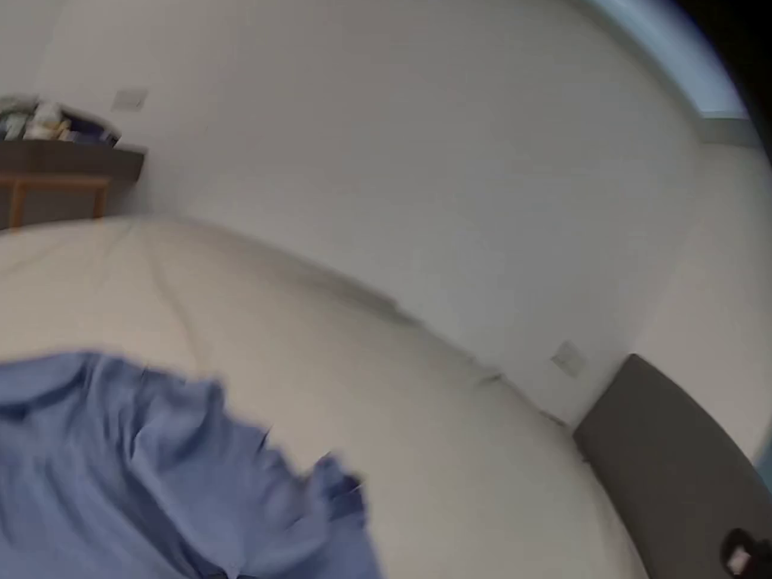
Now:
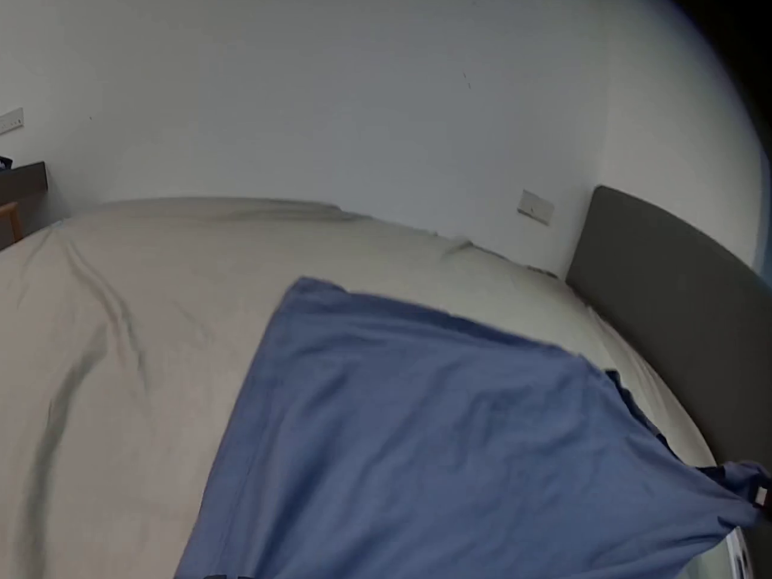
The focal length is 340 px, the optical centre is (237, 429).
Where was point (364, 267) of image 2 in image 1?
[410, 377]
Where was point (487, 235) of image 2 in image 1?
[517, 372]
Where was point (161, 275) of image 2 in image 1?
[237, 320]
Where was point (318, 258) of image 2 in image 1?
[374, 354]
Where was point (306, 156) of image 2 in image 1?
[384, 247]
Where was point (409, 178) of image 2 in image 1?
[467, 299]
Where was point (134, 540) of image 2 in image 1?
out of view
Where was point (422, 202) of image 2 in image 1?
[470, 324]
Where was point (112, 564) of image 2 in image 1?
out of view
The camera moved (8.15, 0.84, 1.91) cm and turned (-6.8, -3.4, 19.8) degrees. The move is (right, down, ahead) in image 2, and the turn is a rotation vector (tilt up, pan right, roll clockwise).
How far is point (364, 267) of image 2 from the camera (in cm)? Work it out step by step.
In image 1: (410, 377)
Lens distortion: too large to triangulate
Depth by eye ~ 57.4 cm
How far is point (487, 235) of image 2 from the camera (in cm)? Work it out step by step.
In image 1: (517, 372)
Lens distortion: too large to triangulate
Depth by eye ~ 93.8 cm
